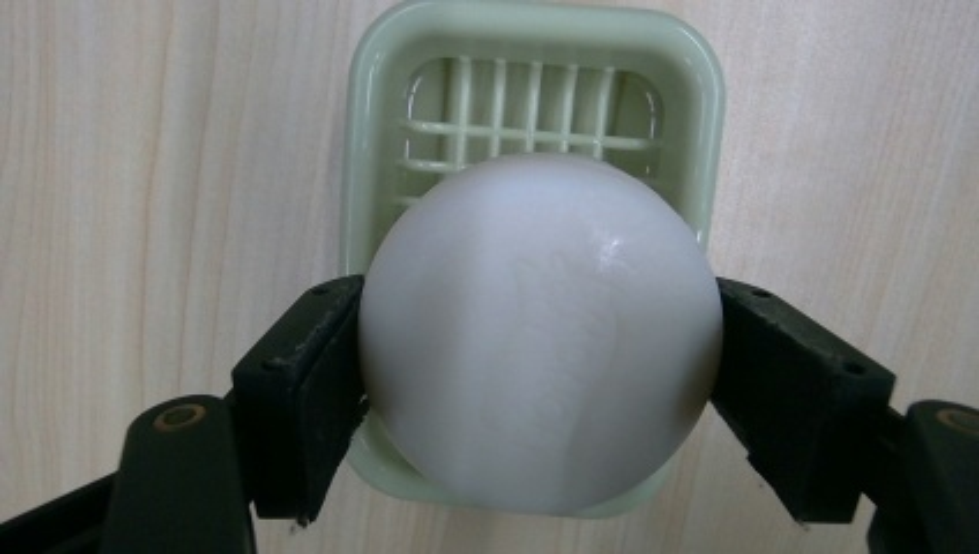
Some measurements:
Q: What 3D move in camera directions (left/right, up/down, forward/back) takes the pale green basket at column 488, row 79 to the position of the round white soap bar at column 541, row 303?
(A) right by 0.3 inches / up by 2.1 inches / back by 2.1 inches
(B) right by 0.3 inches / down by 2.1 inches / back by 2.1 inches
A: B
Q: Given a maximum jaw aperture of 1.3 inches, is the round white soap bar too wide to be grasped between the jaws?
(A) Yes
(B) No
A: A
